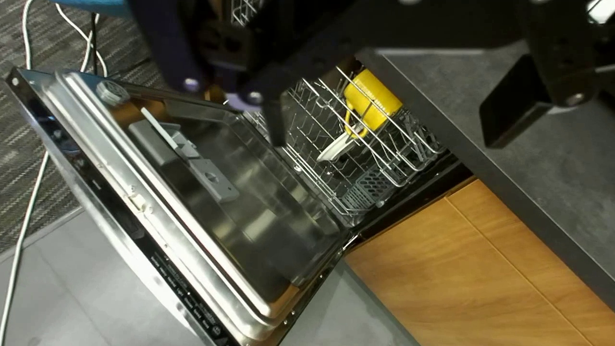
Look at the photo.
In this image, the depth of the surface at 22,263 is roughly 100.9 centimetres.
